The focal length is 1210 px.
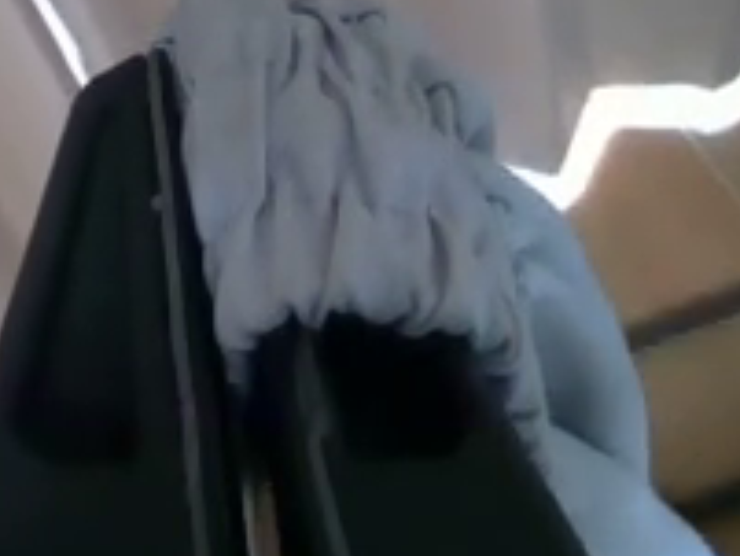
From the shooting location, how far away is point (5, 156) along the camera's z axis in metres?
0.98

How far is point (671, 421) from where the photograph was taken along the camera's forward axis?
3.916 ft

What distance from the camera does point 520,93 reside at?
117.3cm

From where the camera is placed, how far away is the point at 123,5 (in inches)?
35.11

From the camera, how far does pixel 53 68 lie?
2.977ft

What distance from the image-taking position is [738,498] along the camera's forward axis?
1139mm

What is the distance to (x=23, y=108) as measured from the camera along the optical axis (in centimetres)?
93.3

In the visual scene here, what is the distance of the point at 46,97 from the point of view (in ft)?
3.05

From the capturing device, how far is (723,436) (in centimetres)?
117.9
